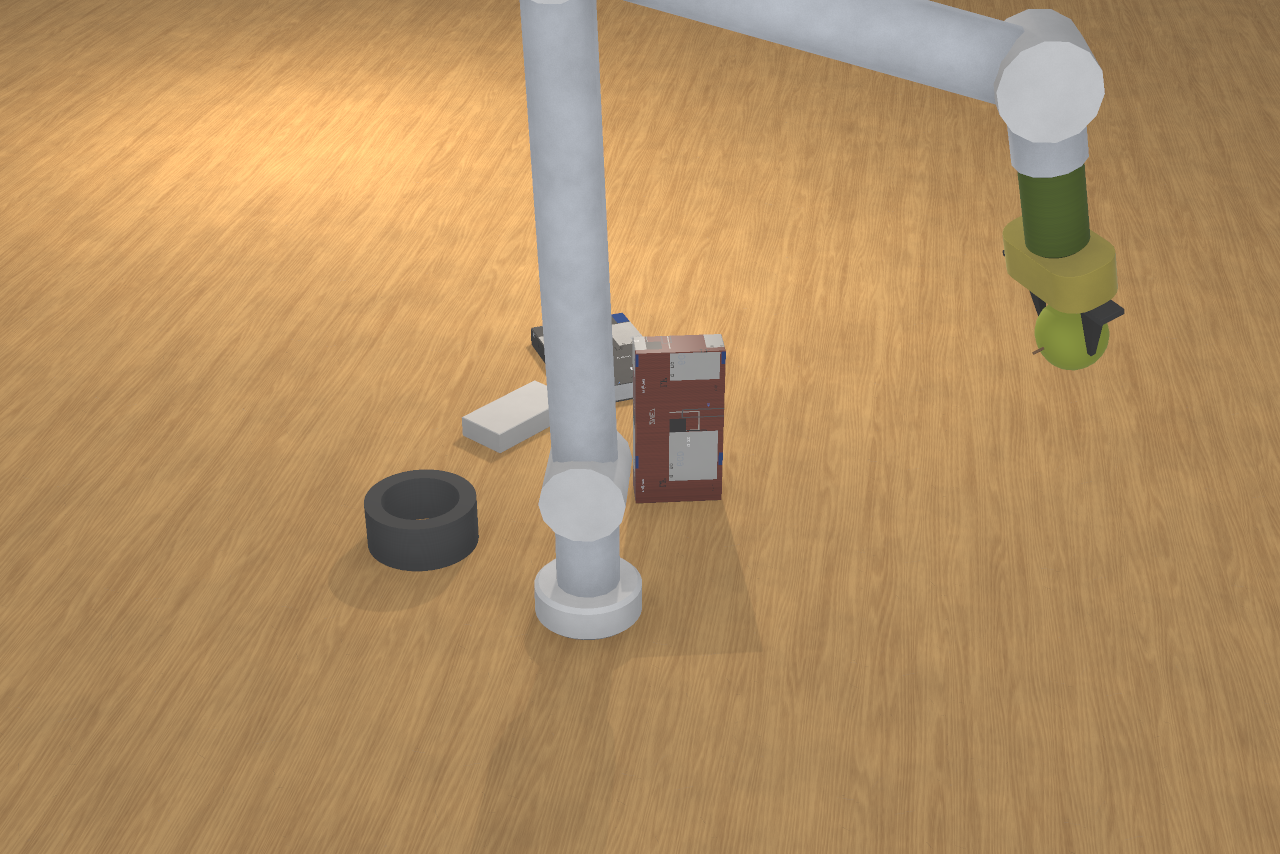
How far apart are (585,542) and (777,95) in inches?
59.99

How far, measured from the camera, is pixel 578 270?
1.321 metres

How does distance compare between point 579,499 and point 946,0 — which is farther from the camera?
point 946,0

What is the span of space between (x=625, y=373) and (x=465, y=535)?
36.8 cm

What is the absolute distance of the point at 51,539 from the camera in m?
1.624

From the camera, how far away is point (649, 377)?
5.279 ft

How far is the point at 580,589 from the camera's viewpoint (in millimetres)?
1477

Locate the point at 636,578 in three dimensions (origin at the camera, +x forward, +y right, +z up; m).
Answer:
(1.507, -0.003, -0.138)

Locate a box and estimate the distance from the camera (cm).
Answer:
(509,418), 178.5 cm

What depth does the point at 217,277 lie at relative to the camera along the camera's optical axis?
7.076 ft

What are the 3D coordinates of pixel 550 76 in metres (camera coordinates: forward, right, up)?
(1.243, -0.067, 0.264)

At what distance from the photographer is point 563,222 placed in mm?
1301

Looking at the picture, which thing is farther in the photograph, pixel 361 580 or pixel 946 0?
pixel 946 0

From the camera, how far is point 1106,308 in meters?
1.274

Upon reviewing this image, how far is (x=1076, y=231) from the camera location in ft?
4.135

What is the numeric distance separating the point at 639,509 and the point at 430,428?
0.927 ft

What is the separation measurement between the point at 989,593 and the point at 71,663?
836mm

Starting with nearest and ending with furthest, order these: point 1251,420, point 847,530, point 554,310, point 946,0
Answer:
1. point 554,310
2. point 847,530
3. point 1251,420
4. point 946,0
